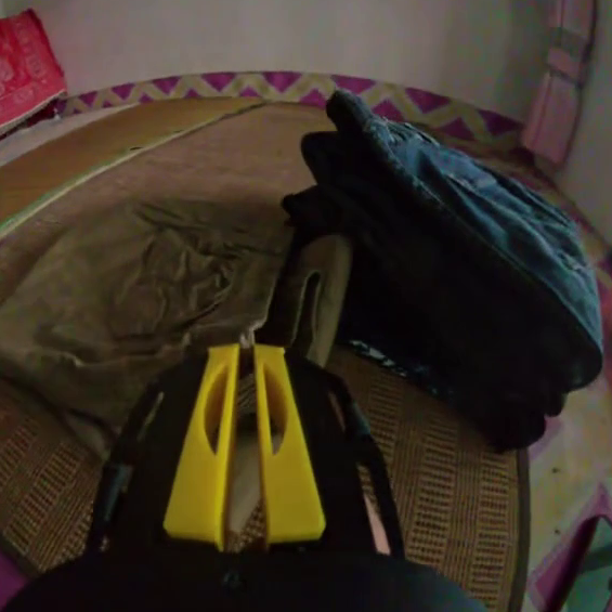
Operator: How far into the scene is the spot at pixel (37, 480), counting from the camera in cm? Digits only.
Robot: 22.8
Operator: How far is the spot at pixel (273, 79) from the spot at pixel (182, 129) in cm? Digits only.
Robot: 108.8
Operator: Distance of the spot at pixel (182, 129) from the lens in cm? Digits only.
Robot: 122.5
